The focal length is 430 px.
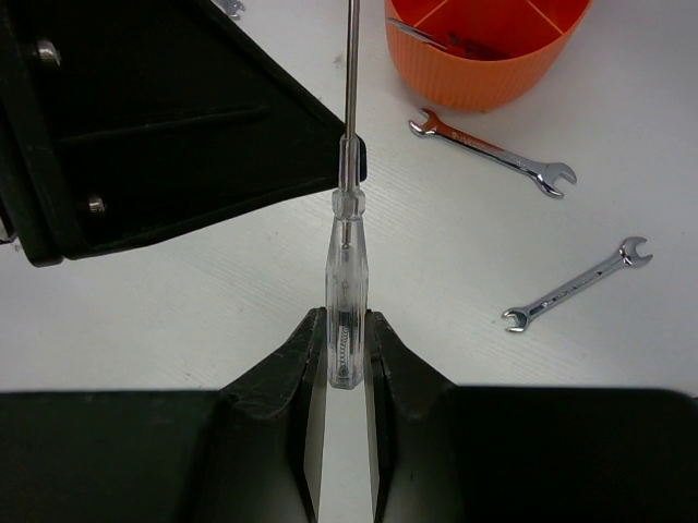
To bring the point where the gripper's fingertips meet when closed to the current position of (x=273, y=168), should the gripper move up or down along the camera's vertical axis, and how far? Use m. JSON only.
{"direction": "up", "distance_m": 0.045}

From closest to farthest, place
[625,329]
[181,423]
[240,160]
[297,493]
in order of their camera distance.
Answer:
[181,423]
[297,493]
[240,160]
[625,329]

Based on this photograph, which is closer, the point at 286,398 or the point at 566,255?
the point at 286,398

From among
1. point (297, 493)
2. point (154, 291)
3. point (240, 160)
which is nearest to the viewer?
point (297, 493)

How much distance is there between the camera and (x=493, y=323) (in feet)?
1.16

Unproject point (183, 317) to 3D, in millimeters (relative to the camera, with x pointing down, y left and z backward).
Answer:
(51, 144, -381)

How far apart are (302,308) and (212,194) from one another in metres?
0.27

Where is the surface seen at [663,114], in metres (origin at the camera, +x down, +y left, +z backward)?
(-0.124, -0.272, -0.363)

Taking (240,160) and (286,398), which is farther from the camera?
(240,160)

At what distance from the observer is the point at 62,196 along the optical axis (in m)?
0.08

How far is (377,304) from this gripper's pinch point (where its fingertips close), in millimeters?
219

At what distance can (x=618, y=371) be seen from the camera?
0.34 metres

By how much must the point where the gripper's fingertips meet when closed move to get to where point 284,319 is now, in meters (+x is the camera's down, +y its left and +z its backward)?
(0.031, 0.053, -0.222)

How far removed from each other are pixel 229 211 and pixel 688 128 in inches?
16.41

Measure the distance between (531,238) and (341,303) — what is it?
0.28m

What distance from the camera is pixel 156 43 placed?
9.2cm

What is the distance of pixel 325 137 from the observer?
0.12m

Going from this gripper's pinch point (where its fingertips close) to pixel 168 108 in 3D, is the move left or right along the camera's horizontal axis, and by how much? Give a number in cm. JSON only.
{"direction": "left", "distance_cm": 4.0}

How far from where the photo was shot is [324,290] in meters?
0.37

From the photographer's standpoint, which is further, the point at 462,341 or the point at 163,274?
the point at 163,274

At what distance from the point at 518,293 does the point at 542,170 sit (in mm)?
108

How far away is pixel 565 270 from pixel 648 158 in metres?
0.12

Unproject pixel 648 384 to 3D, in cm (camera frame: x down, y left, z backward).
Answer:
(9.8, -23.9, -33.5)

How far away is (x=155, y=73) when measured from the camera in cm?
9.4

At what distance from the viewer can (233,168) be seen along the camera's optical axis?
109mm

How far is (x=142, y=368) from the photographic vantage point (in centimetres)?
37.8

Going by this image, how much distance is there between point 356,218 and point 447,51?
0.24 m
